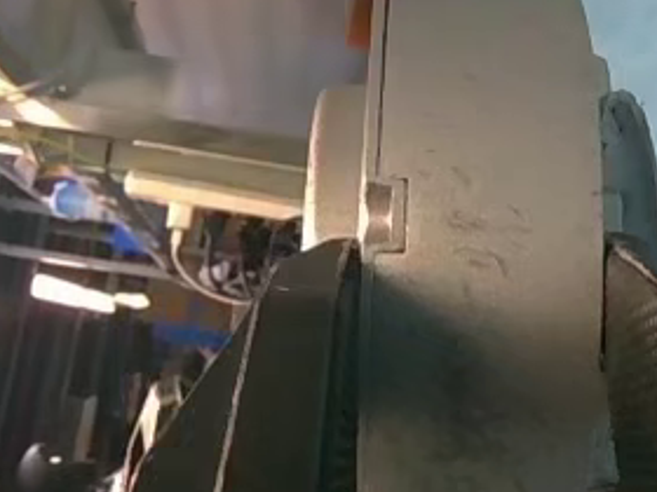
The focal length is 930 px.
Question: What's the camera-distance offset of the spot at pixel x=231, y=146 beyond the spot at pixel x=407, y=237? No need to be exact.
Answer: 87 cm

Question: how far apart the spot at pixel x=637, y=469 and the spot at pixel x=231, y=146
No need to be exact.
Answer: 90 cm

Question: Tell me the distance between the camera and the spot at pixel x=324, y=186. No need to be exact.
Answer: 11 cm

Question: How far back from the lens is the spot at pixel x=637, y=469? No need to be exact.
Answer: 8 cm

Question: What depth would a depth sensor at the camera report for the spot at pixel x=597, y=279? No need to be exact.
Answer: 9 cm

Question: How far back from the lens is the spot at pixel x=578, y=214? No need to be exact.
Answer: 9 cm

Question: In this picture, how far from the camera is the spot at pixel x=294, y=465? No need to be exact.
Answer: 7 cm

